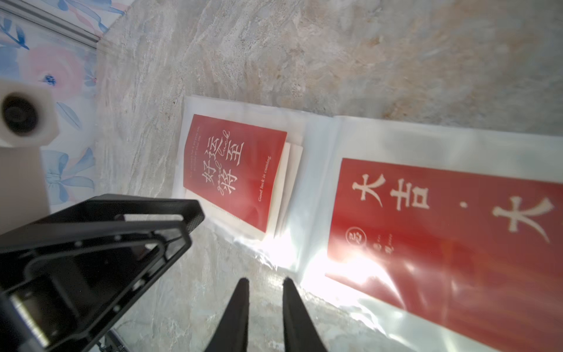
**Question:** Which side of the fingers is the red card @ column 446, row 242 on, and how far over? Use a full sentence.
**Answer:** The left/right gap between the gripper fingers and the red card @ column 446, row 242 measures 11.7 cm to the right.

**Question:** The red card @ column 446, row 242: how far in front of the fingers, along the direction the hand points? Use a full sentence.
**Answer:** Measured along the approach axis, the fingertips are short of the red card @ column 446, row 242 by 3.6 cm.

